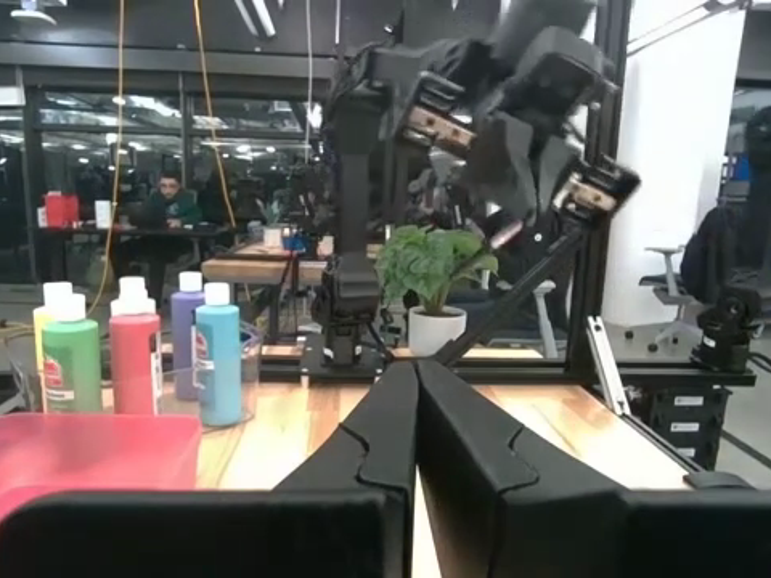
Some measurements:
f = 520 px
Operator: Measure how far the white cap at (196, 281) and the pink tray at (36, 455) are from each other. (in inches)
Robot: 10.4 inches
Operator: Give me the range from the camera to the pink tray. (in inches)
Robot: 19.4 inches
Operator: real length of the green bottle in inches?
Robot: 4.5 inches
